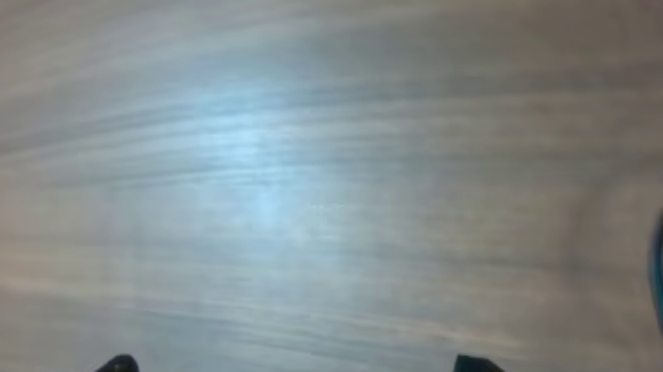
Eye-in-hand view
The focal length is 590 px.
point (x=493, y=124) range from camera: 13.9in
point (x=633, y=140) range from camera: 12.5in
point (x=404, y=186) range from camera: 14.8in
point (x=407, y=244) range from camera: 14.7in
